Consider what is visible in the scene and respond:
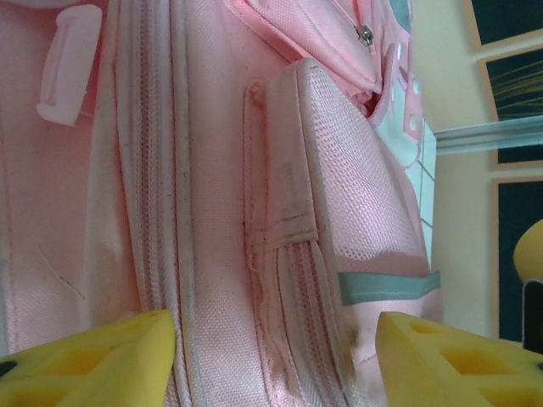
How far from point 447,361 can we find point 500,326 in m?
0.722

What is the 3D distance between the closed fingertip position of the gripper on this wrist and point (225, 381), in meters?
0.026

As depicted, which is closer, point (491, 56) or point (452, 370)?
point (452, 370)

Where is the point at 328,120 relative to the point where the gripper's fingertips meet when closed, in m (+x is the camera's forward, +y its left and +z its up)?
(0.014, -0.017, 0.061)

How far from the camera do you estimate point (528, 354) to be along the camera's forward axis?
2.68 inches

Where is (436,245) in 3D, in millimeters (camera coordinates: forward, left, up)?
(726, -362, -87)

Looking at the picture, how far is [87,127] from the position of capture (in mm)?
123

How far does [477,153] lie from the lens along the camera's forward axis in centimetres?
73.0

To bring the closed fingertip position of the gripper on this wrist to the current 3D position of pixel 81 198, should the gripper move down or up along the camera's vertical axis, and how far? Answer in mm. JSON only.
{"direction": "up", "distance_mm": 37}

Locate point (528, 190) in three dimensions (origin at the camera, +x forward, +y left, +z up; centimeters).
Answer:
(66.1, -51.4, 3.0)

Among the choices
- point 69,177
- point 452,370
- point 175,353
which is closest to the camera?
point 452,370

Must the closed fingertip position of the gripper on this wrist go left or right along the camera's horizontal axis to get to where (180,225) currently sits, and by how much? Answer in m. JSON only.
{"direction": "left", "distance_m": 0.028}

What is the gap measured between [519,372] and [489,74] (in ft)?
2.091

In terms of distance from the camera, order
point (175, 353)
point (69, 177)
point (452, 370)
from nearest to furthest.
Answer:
point (452, 370)
point (175, 353)
point (69, 177)

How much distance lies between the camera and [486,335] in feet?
2.096

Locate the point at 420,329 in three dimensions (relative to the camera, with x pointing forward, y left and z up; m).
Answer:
(0.080, -0.036, -0.030)

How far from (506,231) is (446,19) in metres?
0.437

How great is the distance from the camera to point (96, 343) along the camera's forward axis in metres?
0.072

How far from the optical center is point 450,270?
69.9 cm

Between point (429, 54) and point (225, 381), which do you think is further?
point (429, 54)

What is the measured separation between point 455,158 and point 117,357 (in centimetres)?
83.3

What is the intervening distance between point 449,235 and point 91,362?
77.5 cm

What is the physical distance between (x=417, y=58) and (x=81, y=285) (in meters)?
0.577

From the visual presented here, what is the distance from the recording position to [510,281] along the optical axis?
2.102 feet

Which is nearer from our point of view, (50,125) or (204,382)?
(204,382)

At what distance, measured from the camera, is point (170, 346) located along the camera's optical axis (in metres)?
0.090

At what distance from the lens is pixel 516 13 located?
0.437m
